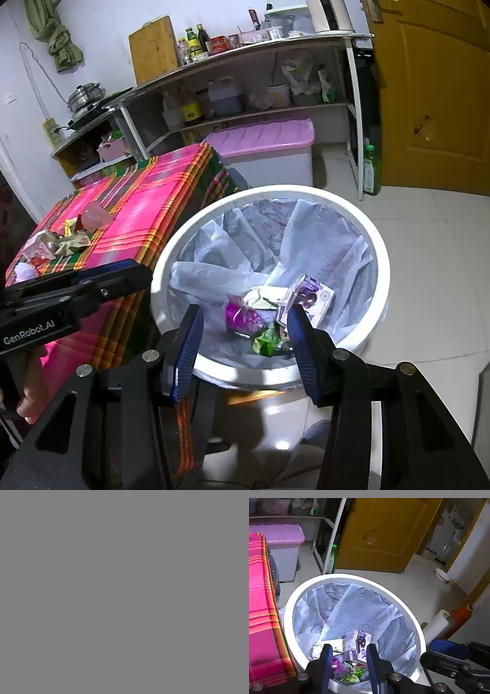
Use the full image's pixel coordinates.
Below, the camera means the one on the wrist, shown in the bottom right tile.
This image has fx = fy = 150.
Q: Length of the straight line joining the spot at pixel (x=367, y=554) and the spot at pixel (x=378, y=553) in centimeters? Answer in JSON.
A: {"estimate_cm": 11.1}
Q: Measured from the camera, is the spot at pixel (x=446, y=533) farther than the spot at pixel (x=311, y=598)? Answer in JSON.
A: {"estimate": true}
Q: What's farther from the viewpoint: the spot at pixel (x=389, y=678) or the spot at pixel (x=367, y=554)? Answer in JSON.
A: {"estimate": "spot at pixel (x=367, y=554)"}
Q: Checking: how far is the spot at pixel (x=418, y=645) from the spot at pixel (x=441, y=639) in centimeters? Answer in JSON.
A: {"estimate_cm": 8.6}
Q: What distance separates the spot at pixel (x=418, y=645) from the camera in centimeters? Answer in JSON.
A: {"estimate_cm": 25.4}
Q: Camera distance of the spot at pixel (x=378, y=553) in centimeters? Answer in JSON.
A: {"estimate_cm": 131.6}
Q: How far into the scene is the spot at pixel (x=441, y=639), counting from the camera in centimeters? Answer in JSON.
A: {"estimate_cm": 17.4}
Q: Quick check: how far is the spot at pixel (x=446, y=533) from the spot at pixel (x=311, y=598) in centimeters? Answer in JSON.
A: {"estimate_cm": 345.7}
